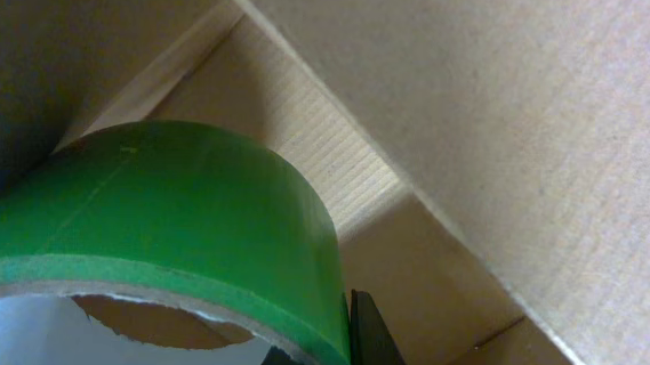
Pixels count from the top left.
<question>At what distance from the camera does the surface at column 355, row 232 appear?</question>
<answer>16.4cm</answer>
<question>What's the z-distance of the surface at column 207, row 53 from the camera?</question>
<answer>13.7cm</answer>
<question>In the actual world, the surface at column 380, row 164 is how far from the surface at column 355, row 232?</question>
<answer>3.3cm</answer>
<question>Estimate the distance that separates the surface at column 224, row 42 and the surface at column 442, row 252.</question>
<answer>12.7cm</answer>
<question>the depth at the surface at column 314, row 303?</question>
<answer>6.7cm</answer>
